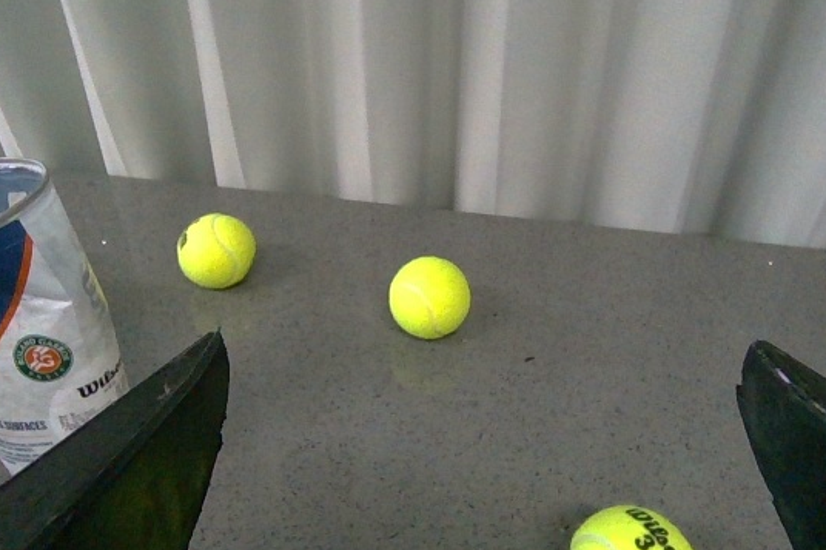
- how far is the can off the gripper centerline, left or right?
- My estimate is 8.0in left.
- How much further along its pointing direction must the tool tip go to reach the level of the can?
- 6.0in along the approach axis.
